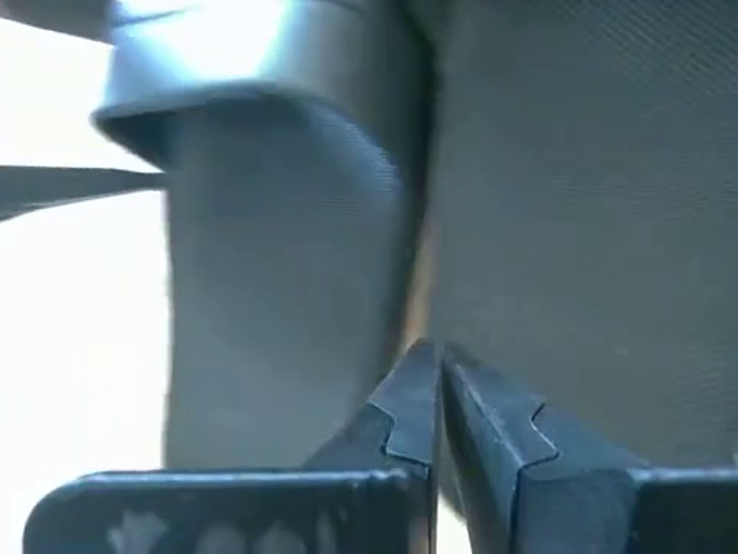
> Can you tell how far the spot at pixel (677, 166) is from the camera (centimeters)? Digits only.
10.7
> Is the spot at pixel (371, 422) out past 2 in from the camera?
yes
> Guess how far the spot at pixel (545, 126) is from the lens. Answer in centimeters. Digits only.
12.0
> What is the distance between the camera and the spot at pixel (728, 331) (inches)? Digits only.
4.2
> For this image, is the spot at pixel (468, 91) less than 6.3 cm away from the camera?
no
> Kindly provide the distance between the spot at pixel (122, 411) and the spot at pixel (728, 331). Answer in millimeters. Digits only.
229
